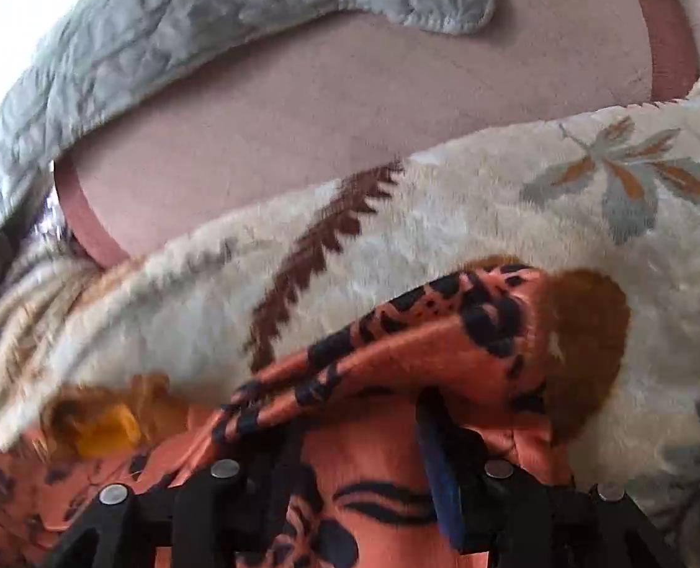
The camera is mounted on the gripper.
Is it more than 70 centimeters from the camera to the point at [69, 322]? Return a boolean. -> False
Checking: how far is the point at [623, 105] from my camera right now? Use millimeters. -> Its depth is about 268 millimeters.
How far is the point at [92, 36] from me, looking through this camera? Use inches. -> I'd estimate 8.0 inches.
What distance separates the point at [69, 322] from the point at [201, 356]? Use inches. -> Around 9.9 inches, point to point.
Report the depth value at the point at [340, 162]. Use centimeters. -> Its depth is about 33.4 centimeters.
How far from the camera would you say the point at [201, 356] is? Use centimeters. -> 22.6 centimeters.
